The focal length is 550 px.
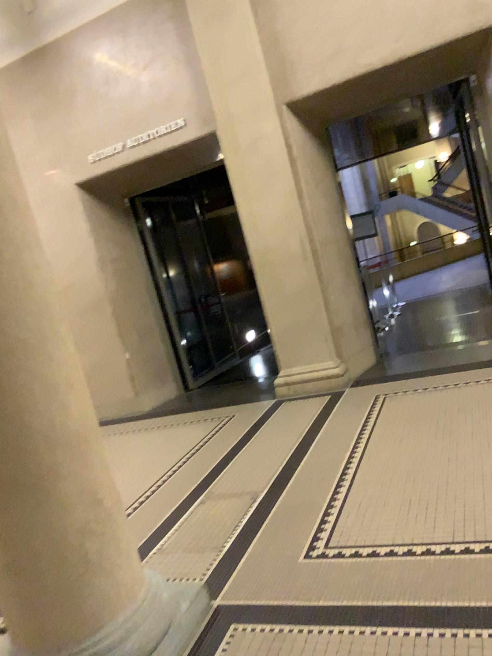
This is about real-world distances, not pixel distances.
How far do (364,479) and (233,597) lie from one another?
112cm

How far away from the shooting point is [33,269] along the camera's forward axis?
1.93 metres

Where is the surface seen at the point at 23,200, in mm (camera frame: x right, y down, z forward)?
(-783, -427, 1937)

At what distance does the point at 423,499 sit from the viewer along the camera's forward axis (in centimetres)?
276

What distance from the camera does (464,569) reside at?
85.5 inches

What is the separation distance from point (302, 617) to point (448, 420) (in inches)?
78.4

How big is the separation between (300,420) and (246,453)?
0.65 metres

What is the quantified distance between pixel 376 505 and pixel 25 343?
76.0 inches

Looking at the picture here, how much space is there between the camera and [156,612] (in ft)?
6.84

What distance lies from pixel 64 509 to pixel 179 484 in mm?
1947

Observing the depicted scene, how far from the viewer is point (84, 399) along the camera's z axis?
2.06m

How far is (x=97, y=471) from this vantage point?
2.06m

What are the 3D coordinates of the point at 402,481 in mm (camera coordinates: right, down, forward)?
(865, 883, 3008)

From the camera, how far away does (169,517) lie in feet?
10.8

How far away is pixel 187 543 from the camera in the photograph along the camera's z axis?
2957 millimetres

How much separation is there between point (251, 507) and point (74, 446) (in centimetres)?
151

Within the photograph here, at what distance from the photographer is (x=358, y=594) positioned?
218cm

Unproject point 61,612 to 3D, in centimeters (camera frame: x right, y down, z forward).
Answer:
(-65, 104, 195)
